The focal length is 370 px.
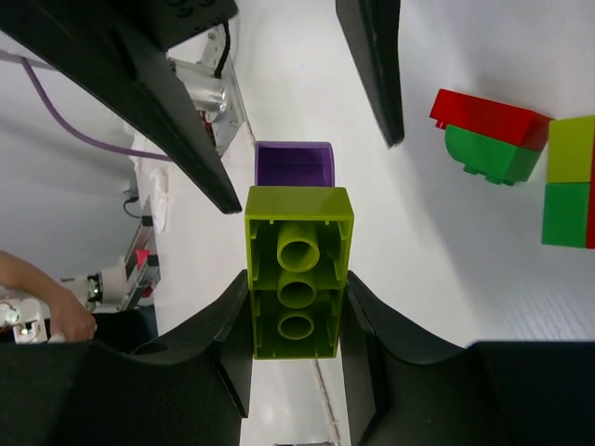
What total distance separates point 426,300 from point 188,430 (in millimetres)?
249

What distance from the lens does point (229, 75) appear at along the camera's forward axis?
0.541 metres

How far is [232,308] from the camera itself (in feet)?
0.337

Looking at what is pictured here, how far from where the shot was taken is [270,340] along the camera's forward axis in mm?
135

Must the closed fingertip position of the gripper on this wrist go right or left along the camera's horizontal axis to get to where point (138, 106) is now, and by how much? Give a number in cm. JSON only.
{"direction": "left", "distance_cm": 5.1}

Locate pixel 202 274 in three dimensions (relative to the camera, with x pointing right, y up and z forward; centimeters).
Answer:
(-18.4, -8.5, 65.9)

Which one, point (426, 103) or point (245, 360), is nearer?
point (245, 360)

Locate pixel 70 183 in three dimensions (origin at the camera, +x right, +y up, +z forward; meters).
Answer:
(-0.802, 0.151, 1.240)

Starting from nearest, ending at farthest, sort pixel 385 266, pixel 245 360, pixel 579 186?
pixel 245 360 < pixel 579 186 < pixel 385 266

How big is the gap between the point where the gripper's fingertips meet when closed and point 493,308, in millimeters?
160

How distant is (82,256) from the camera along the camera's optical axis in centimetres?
153.7

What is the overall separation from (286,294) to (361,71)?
0.304 feet

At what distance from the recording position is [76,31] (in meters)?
0.100

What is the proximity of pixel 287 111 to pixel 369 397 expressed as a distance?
395mm

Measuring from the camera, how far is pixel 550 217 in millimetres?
186

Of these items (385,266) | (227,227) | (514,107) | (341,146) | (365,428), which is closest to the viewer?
(365,428)

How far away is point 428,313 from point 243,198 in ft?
1.044

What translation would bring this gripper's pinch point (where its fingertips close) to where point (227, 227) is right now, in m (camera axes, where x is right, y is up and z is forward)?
(-0.115, 0.022, 0.414)

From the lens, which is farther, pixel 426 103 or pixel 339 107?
pixel 339 107

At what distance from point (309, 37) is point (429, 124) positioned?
198 millimetres

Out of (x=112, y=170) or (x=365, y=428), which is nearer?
(x=365, y=428)

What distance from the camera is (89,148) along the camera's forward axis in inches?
45.95

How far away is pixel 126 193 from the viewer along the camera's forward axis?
54.24 inches

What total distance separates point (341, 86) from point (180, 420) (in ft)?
1.138

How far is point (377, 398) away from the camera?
0.072 meters

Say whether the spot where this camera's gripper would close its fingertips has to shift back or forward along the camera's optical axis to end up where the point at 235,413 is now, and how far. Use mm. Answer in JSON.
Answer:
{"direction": "back", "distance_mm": 55}

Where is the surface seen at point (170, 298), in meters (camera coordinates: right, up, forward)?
(-0.301, -0.160, 0.822)
